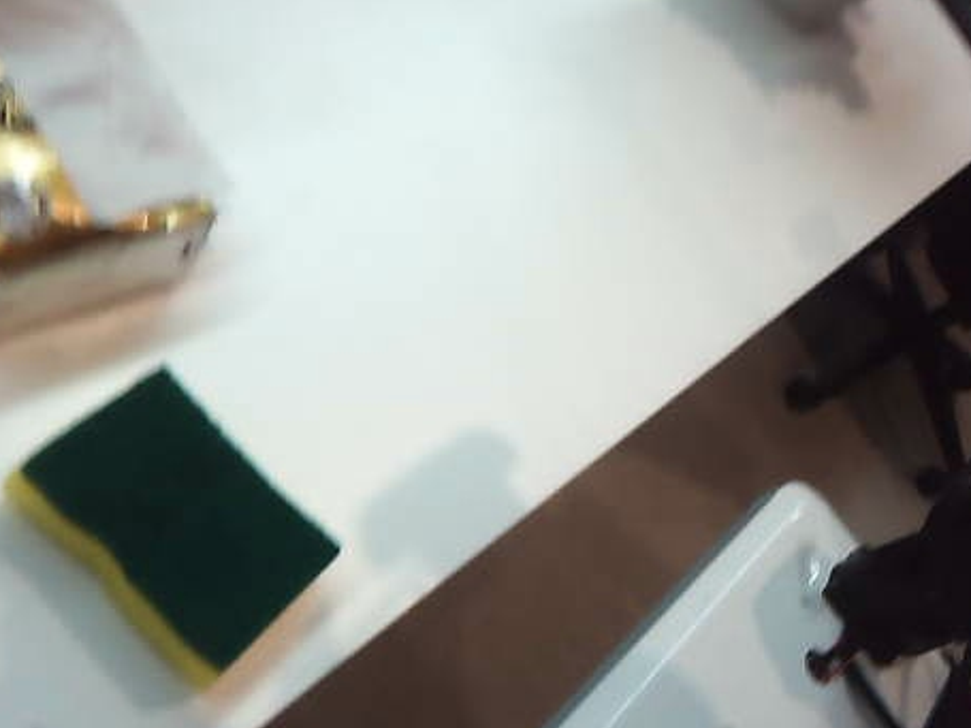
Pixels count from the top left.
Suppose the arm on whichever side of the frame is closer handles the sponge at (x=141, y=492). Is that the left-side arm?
Yes.

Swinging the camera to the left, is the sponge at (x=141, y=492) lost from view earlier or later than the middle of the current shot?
Later.

